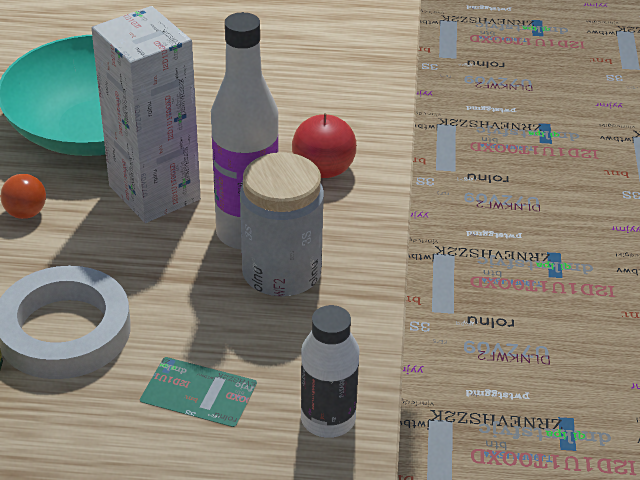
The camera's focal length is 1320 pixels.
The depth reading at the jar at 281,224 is 113.0 cm.
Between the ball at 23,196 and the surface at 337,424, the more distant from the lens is the ball at 23,196.
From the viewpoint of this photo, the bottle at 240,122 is 114.7 cm away.
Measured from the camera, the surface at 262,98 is 114.6 cm away.
